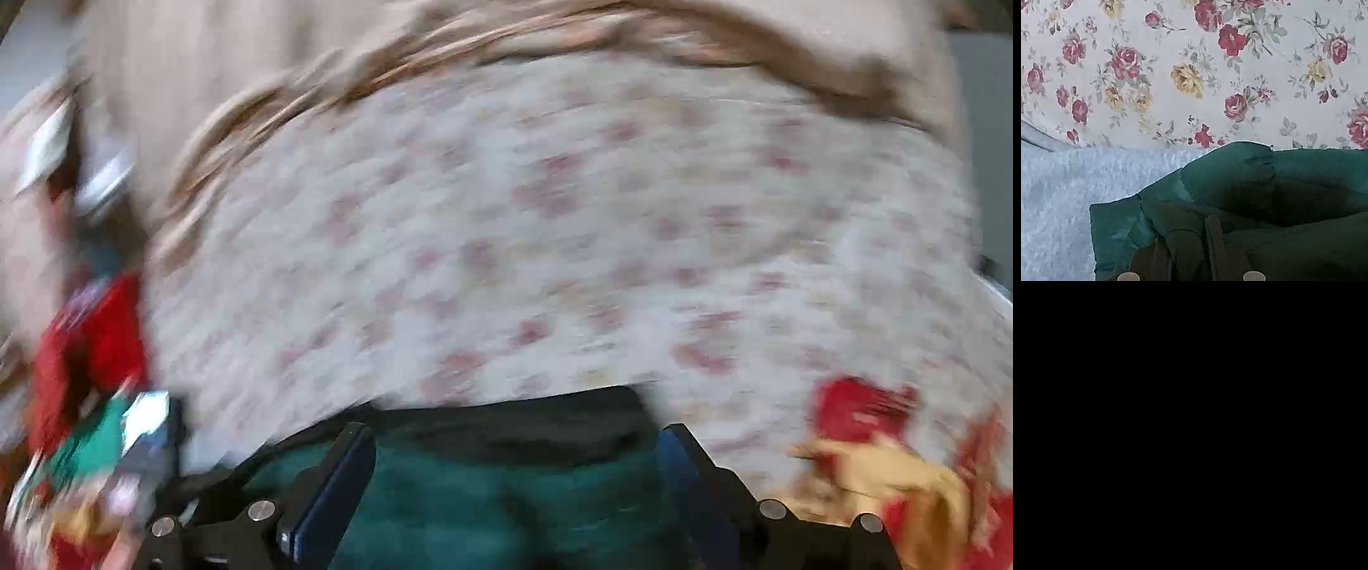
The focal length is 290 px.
Q: Camera distance of the surface at (1183, 34)?
A: I'd say 21.8 cm.
Q: Range to the surface at (1137, 90)?
A: Estimated at 23.3 cm.
Q: Distance of the surface at (1304, 200) from the lens?
A: Maybe 13.8 cm.
